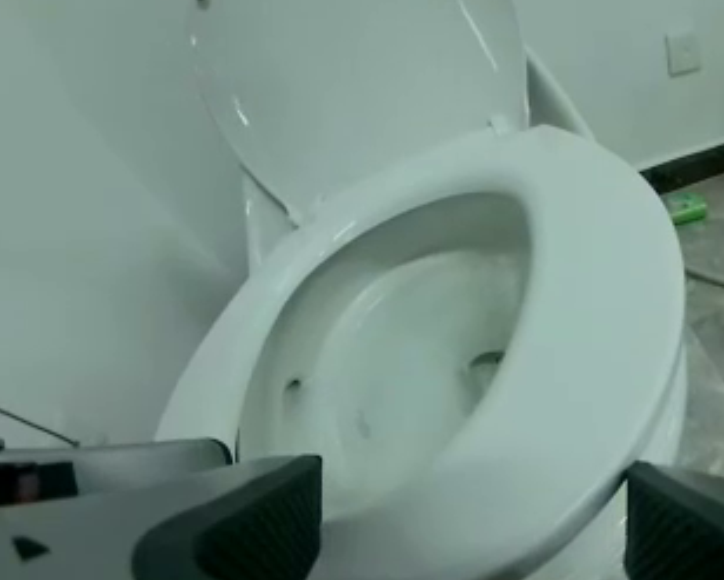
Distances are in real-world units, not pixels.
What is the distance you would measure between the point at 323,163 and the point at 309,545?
1.357 feet

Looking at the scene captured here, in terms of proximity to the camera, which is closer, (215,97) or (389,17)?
(389,17)

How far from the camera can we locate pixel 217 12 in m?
0.364

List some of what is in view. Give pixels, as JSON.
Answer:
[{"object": "ring-shaped toilet seat", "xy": [586, 313]}]

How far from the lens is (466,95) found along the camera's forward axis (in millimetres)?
348

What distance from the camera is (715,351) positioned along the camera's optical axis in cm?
39.1

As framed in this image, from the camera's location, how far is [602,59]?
522 millimetres

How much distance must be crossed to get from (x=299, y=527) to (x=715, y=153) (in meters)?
1.080

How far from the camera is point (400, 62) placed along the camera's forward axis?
1.158ft

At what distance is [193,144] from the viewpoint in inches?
31.44

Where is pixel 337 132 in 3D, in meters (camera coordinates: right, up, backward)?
(-0.035, 0.184, -0.410)

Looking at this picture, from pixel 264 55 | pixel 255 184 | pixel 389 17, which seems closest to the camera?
pixel 389 17

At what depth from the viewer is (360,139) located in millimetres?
408

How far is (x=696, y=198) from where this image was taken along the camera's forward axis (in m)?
0.566

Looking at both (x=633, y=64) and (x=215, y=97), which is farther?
(x=633, y=64)

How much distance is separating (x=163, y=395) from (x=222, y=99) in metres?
0.626

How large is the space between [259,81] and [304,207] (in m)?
0.161

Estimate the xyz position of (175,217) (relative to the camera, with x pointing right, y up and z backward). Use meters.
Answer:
(-0.497, 0.186, -0.938)
